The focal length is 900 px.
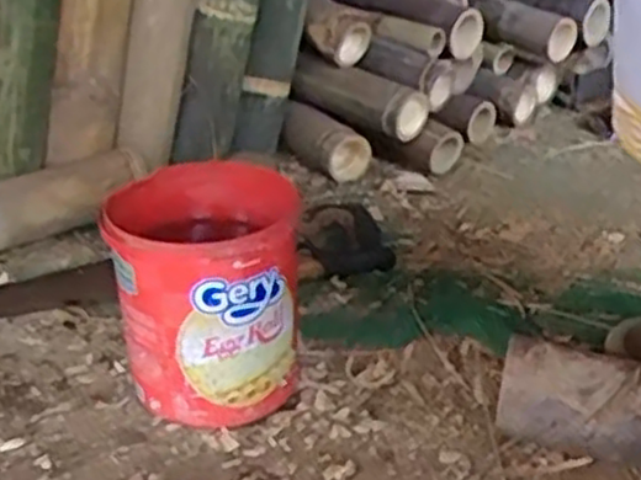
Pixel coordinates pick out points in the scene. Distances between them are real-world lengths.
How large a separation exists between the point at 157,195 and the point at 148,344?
11.9 cm

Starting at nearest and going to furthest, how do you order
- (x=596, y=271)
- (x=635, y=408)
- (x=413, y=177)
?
(x=635, y=408) < (x=596, y=271) < (x=413, y=177)

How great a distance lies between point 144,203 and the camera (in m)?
0.685

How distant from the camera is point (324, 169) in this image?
107.8cm

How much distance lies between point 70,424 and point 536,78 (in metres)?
0.893

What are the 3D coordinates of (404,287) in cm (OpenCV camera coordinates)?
(7.7, 4.3, 82.4)

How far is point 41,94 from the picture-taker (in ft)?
2.985

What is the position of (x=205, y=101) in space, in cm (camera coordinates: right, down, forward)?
(-13.5, -16.2, 104.9)

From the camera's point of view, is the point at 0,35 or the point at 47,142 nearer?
the point at 0,35

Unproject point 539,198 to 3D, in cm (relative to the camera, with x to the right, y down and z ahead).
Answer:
(26.1, -4.9, 107.7)

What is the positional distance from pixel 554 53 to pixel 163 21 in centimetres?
56.4

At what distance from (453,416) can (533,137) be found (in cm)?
67.1

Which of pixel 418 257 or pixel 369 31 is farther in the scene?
pixel 369 31

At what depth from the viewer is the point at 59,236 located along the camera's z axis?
2.890 ft

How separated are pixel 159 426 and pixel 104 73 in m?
0.437

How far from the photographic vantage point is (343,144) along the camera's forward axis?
3.573 feet

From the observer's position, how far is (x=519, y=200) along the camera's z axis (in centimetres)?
106.9

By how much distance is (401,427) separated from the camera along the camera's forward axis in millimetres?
678

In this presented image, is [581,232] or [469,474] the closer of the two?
[469,474]

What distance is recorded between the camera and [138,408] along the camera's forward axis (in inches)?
26.73

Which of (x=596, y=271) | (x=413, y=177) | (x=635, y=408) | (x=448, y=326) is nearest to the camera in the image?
(x=635, y=408)

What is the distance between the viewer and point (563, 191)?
3.619ft

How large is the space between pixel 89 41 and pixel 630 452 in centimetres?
63.8
